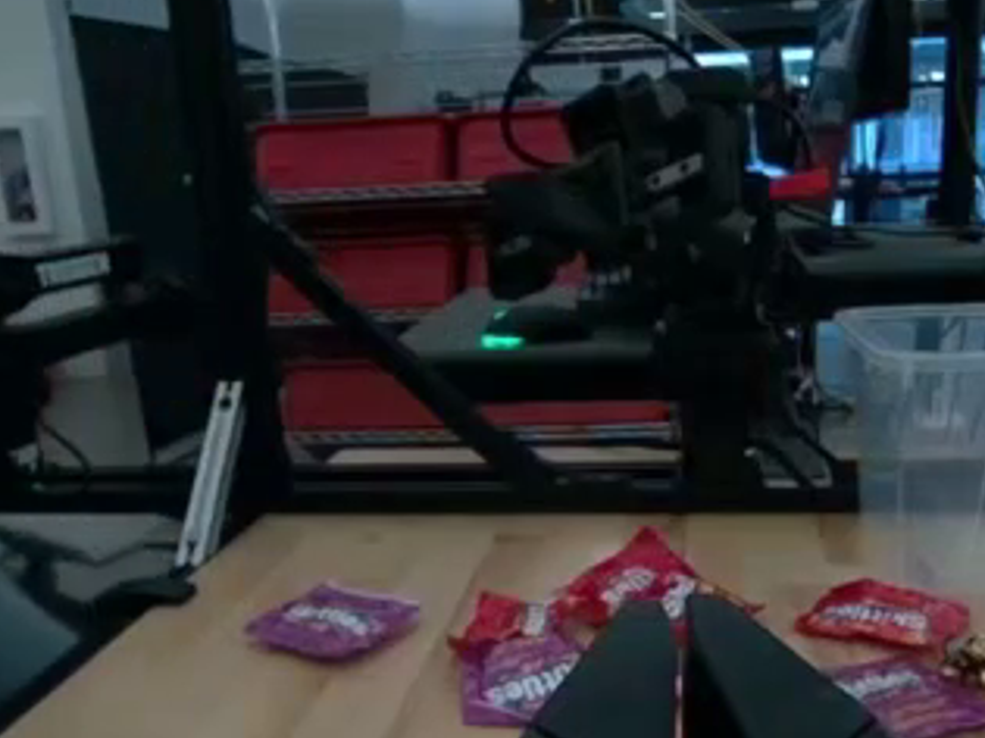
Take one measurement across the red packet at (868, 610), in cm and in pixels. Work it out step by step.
Real size ≈ 8.3 cm
Edge pixels: (814, 603), (968, 625)
Size in the image = √((968 − 814)² + (625 − 603)²) = 156 px
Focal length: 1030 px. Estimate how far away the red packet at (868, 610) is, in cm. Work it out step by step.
Depth = focal length × real size / size in the image = 1030 × 8.3 / 156 = 54.8 cm
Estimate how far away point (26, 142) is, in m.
3.368
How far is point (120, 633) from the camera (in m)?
0.612
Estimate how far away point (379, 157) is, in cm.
279.0
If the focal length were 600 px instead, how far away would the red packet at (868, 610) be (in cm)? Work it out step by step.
Depth = focal length × real size / size in the image = 600 × 8.3 / 156 = 31.9 cm
